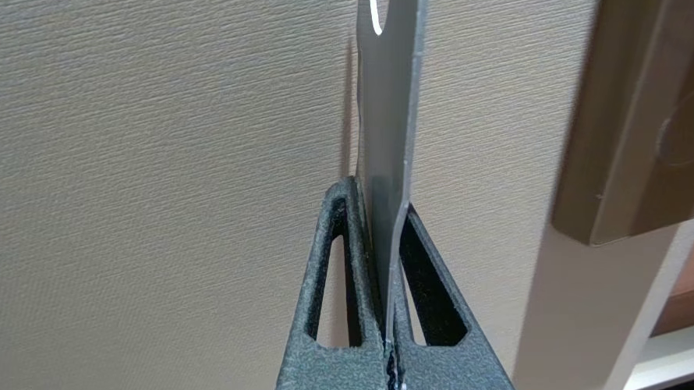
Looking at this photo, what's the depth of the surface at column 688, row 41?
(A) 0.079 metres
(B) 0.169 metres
B
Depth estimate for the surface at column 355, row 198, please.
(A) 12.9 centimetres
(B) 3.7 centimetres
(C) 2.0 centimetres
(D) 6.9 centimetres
A
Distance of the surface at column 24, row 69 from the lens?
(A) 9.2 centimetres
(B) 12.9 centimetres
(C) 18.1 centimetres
B
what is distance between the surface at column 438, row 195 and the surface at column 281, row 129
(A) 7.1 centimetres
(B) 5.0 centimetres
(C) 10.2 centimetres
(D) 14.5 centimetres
A
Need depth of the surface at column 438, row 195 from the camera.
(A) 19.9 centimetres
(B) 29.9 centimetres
A
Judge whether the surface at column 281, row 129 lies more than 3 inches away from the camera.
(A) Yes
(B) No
A
